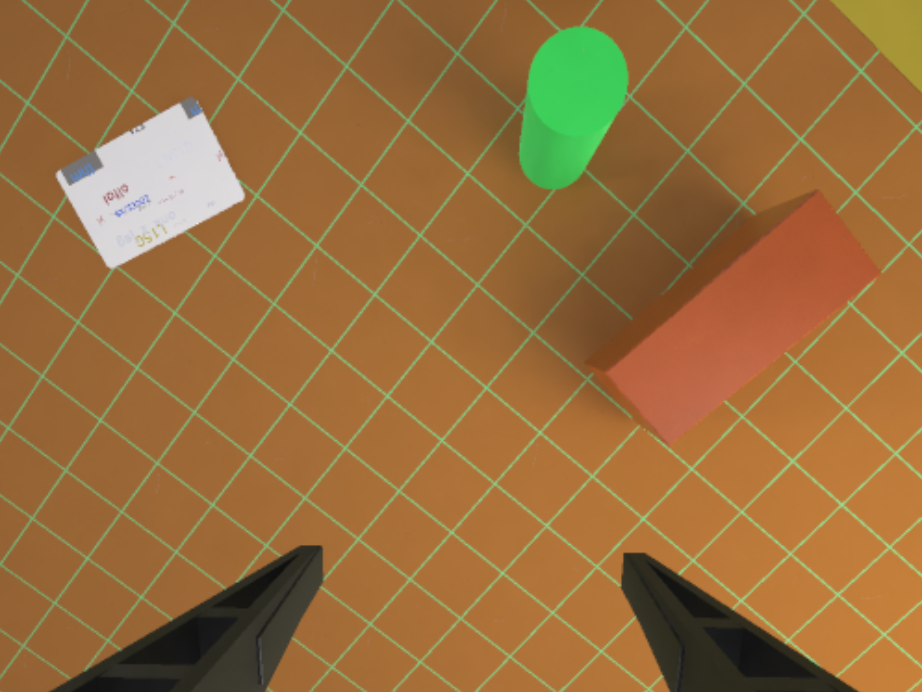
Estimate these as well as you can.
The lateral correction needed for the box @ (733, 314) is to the right.
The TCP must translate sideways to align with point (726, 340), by 108 millimetres to the right.
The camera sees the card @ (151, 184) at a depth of 266 millimetres.
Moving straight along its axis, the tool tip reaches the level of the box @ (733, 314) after 118 millimetres.
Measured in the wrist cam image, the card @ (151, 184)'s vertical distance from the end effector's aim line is 121 millimetres up.
